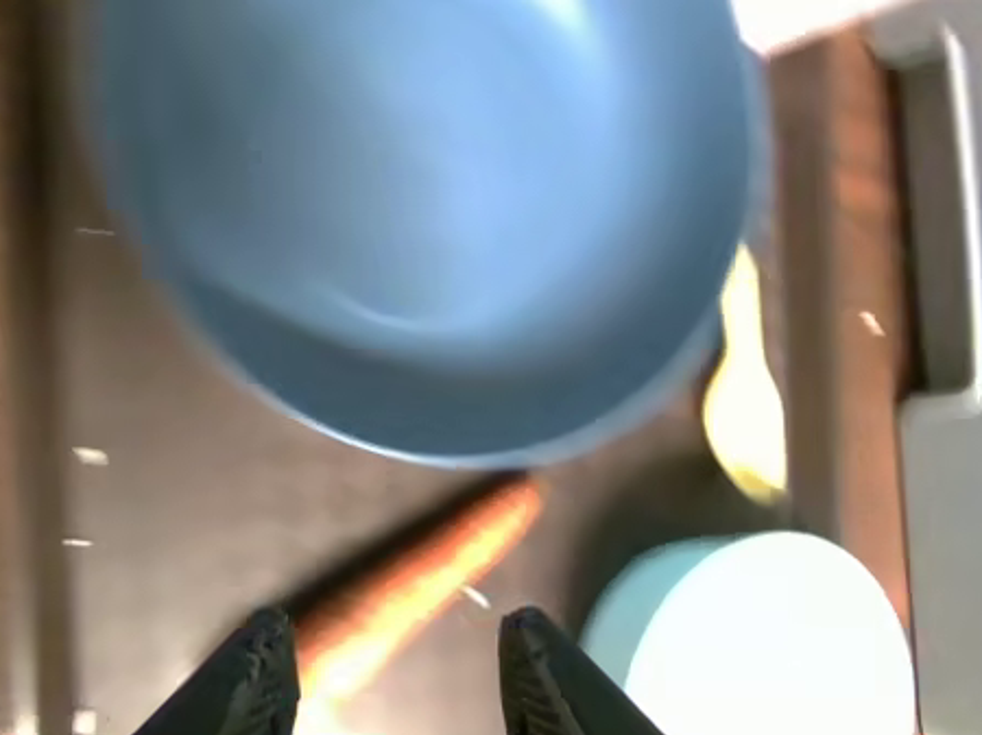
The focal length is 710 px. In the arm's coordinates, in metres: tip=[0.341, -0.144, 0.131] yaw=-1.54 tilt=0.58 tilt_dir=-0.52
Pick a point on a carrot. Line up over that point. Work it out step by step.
Carrot: at (420, 579)
Spot straight below the gripper: (247, 511)
Offset right in the image ~ 0.049 m
Offset up in the image ~ -0.020 m
Image right, in the arm's axes = (cos(yaw), sin(yaw)) = (cos(-1.54), sin(-1.54)) = (0.031, -1.000)
Image up, in the arm's axes = (-sin(yaw), cos(yaw)) = (1.000, 0.031)
Move = offset right * image right + offset up * image up = 0.049 * (0.031, -1.000) + (-0.020) * (1.000, 0.031) = (-0.018, -0.050) m
Goal = tip + move = (0.341, -0.144) + (-0.018, -0.050) = (0.323, -0.194) m
Length of the move = sqrt((-0.018)**2 + (-0.050)**2) = 0.053 m
Lined up already (within 0.02 m)? 0.053 >= 0.02, so no
